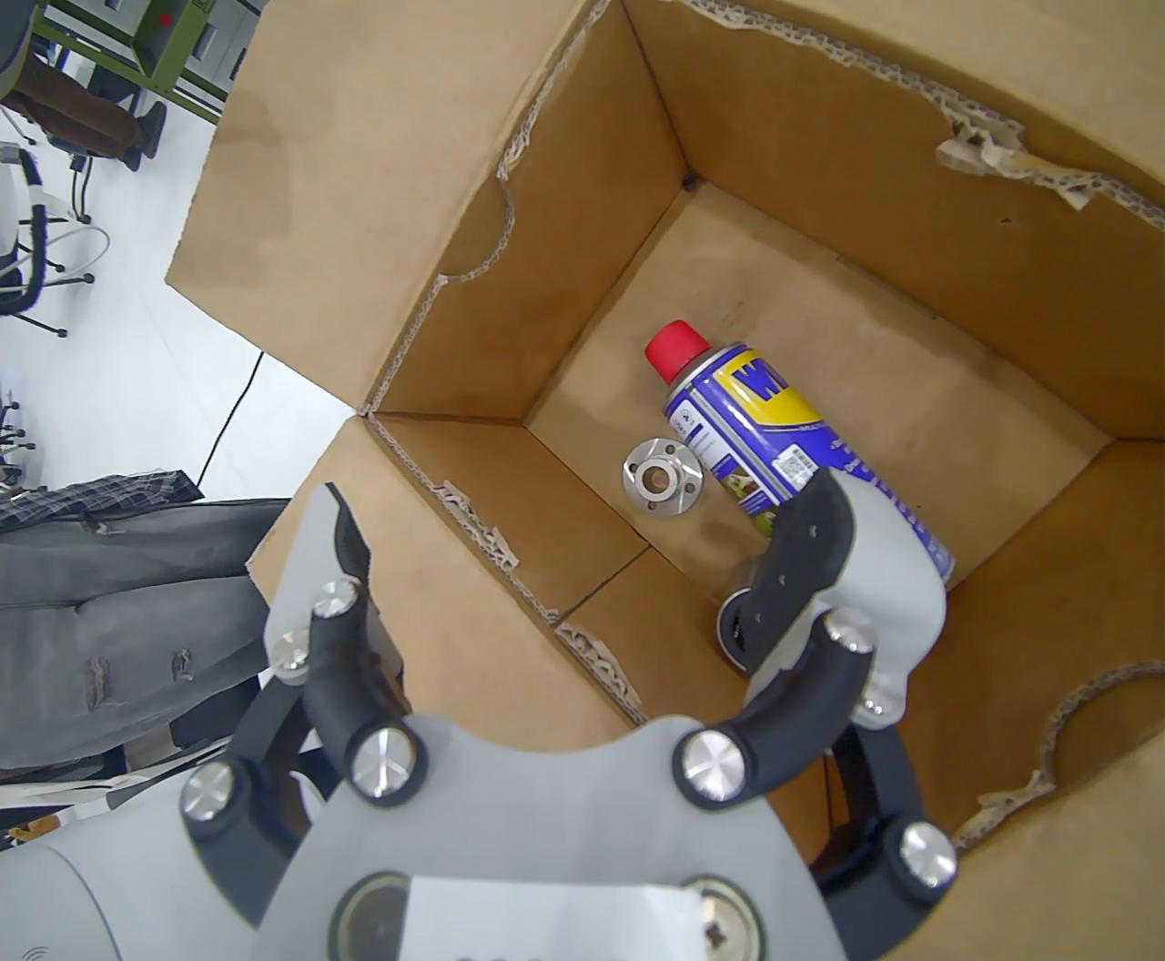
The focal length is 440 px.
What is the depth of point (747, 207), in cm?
27.1
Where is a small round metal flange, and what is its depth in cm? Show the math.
Pixel: (660, 475)
Edge pixels: (645, 441), (681, 513)
Size in pixels = √((681 - 645)² + (513 - 441)²) = 80 px
Actual size ≈ 5.6 cm
Distance from the camera = focal length · actual size / size in pixels = 440 · 5.6 / 80 = 30.8 cm
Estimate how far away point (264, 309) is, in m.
0.217
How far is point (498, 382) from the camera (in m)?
0.295
